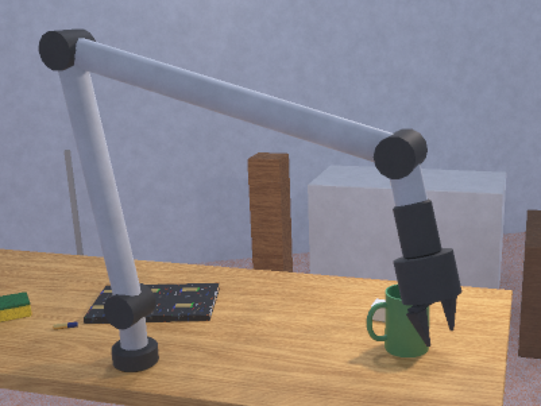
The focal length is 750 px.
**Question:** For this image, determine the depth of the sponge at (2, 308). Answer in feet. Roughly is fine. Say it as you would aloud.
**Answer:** five feet

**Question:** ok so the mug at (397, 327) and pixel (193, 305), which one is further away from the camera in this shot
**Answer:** pixel (193, 305)

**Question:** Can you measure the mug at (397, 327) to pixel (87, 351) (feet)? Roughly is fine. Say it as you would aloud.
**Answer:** two feet

